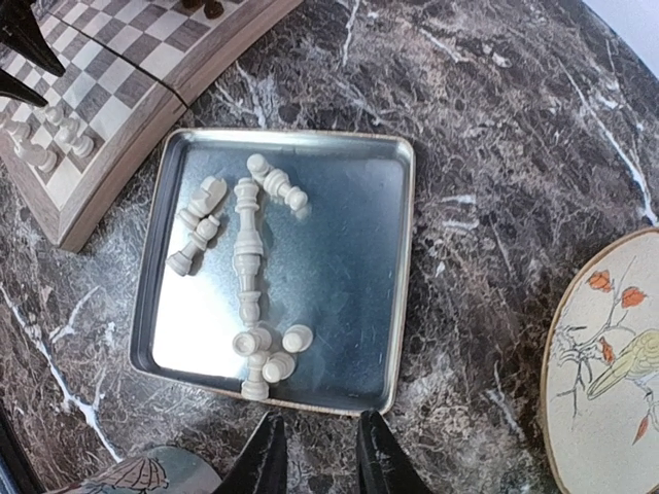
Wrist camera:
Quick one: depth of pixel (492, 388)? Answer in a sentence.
The depth of pixel (492, 388) is 19 centimetres.
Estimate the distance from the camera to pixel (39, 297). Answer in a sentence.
The range from the camera to pixel (39, 297) is 23 centimetres.
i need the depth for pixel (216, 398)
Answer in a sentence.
Along the camera's viewing axis, pixel (216, 398) is 20 centimetres out.
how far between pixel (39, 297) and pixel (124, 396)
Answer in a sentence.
The real-world distance between pixel (39, 297) and pixel (124, 396) is approximately 12 centimetres.
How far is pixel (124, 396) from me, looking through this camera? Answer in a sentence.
From the lens, pixel (124, 396) is about 21 centimetres away.
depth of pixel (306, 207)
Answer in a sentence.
The depth at pixel (306, 207) is 22 centimetres.
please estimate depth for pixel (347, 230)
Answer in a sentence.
The photo places pixel (347, 230) at a depth of 21 centimetres.
